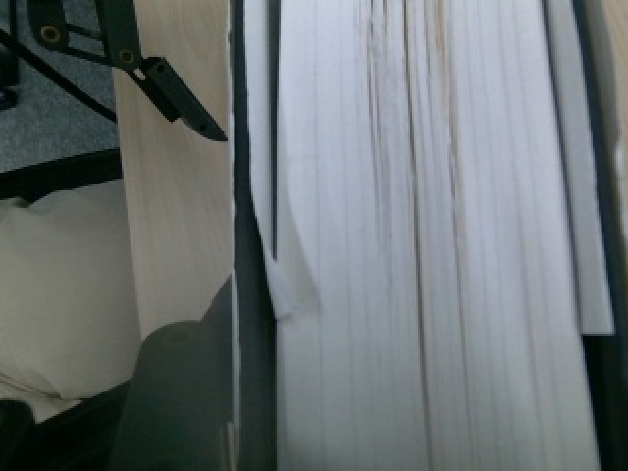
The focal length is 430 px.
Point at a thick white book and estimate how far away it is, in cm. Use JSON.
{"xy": [430, 364], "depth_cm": 6.4}
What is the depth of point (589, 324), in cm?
6.3
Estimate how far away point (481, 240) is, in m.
0.077
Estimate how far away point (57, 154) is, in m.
1.031
